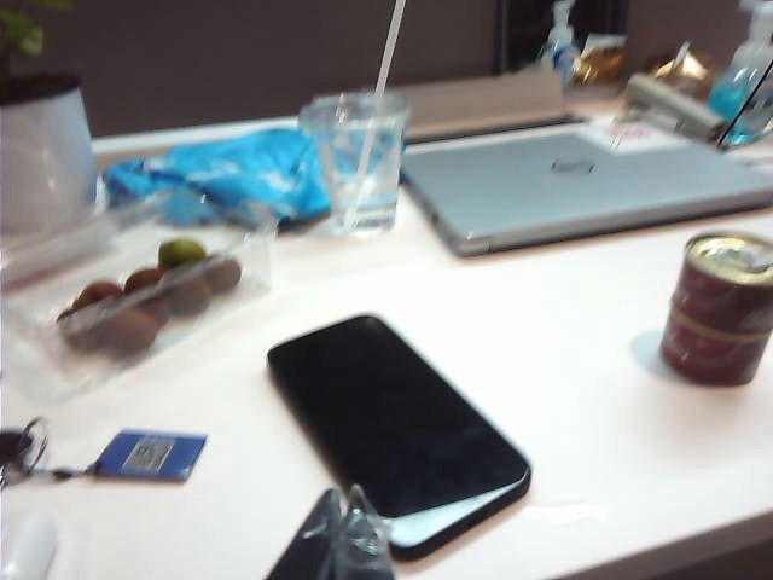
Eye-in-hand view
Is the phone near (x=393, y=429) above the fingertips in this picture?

Yes.

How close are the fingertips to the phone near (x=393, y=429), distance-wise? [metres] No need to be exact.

The gap is 0.19 m.

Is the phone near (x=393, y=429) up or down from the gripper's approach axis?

It's down.

